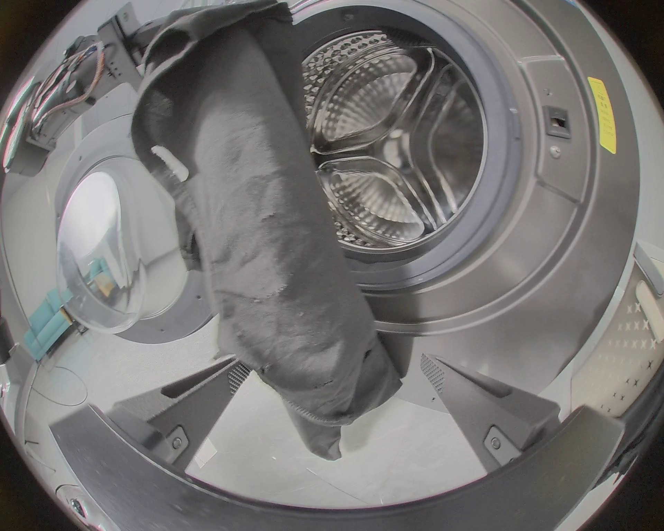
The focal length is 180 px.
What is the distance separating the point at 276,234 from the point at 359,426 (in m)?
0.420

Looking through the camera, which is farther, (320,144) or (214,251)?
(320,144)

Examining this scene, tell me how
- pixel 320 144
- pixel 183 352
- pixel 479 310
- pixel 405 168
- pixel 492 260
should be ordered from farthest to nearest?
1. pixel 183 352
2. pixel 320 144
3. pixel 405 168
4. pixel 479 310
5. pixel 492 260

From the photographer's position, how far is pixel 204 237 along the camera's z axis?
93mm

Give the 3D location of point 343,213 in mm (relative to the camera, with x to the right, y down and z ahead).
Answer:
(30, -150, 516)

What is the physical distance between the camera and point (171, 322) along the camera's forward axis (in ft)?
0.887

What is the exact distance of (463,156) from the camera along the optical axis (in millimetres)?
286

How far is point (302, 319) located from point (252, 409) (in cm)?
47.0

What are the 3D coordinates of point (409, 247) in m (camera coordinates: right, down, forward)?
(0.103, -0.023, 0.229)

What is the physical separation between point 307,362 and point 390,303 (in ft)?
0.439

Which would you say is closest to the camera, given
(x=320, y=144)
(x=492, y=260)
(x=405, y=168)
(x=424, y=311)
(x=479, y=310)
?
(x=492, y=260)

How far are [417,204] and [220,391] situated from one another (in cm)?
46.1

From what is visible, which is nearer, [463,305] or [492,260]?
[492,260]

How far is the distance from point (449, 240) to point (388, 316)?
12.2 centimetres

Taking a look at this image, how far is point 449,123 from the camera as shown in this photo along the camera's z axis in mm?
266

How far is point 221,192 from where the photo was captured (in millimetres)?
86

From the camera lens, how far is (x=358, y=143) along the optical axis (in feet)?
1.269

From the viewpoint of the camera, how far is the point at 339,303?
0.113 meters

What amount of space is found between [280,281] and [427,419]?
0.420 metres

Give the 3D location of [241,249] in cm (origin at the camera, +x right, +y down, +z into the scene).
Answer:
(-4.9, -0.8, 9.1)

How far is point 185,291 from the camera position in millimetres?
269

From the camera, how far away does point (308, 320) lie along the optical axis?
0.329 ft

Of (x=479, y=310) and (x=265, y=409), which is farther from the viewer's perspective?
(x=265, y=409)
